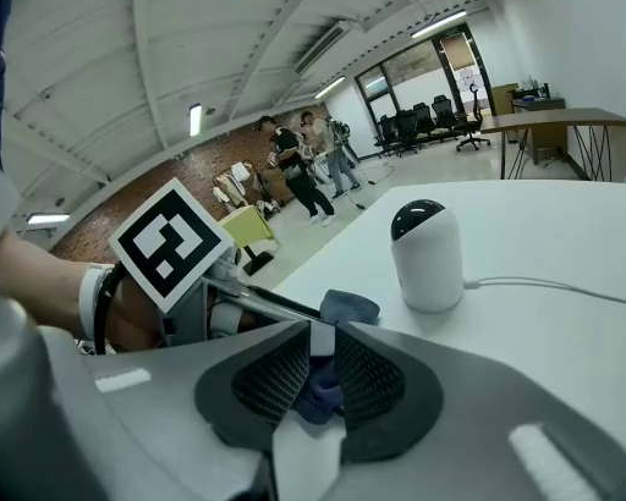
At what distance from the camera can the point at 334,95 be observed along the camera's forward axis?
4.53m

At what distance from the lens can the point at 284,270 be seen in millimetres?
2081

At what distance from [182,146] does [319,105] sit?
430.1 cm

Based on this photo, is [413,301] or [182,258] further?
[413,301]

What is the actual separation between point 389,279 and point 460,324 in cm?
11.6

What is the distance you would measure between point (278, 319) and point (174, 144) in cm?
525.7

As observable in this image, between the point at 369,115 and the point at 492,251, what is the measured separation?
5.92m

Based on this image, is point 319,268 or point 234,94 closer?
point 319,268

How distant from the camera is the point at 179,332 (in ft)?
0.36

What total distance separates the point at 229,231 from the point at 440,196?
2059mm

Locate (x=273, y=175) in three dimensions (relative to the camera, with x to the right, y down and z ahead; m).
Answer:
(-1.113, -2.050, 4.800)

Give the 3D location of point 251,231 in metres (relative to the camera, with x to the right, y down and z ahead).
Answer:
(-0.735, -0.219, 2.148)

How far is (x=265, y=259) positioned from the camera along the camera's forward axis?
2.50 m

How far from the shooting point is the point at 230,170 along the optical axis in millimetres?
3999

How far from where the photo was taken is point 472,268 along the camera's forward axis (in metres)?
0.19

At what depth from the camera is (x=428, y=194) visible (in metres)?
0.39

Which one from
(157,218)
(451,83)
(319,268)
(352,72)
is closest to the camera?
(157,218)

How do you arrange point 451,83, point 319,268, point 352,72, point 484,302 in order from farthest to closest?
point 352,72, point 451,83, point 319,268, point 484,302

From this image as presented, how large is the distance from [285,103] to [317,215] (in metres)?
4.11

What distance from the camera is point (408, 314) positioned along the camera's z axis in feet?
0.64

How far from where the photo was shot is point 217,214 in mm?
4274

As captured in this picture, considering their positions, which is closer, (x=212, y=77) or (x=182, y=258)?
(x=182, y=258)

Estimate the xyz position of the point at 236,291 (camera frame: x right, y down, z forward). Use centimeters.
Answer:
(-5.6, 3.0, 13.2)
